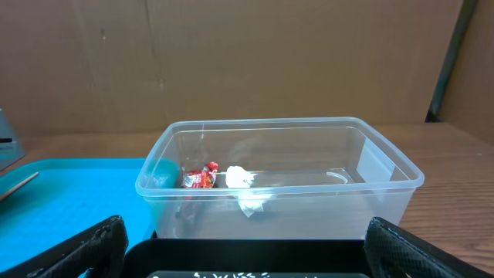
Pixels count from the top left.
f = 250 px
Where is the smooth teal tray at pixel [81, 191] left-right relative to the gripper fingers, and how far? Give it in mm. left 271 millimetres
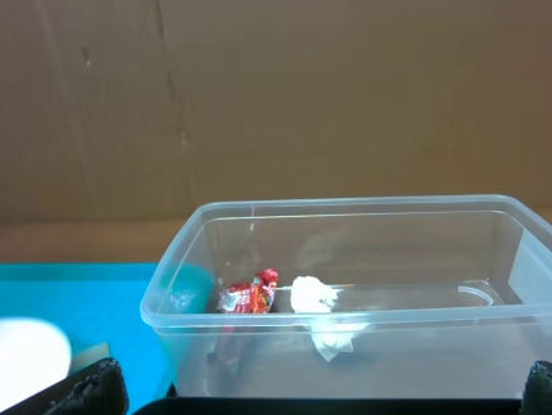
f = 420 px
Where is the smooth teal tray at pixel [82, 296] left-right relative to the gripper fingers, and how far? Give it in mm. left 258 millimetres
